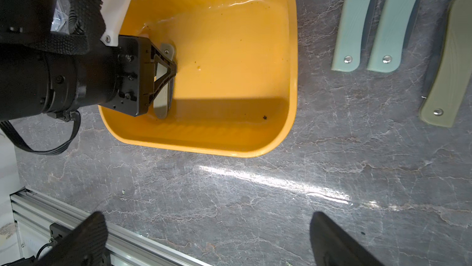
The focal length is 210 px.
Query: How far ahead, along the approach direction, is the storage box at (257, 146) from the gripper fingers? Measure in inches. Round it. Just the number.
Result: 4
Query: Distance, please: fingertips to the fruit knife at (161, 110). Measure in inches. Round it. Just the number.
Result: 9
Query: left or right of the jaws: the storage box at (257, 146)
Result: right
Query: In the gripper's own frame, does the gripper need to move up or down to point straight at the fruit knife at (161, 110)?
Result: down
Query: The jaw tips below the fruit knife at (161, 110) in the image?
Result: yes
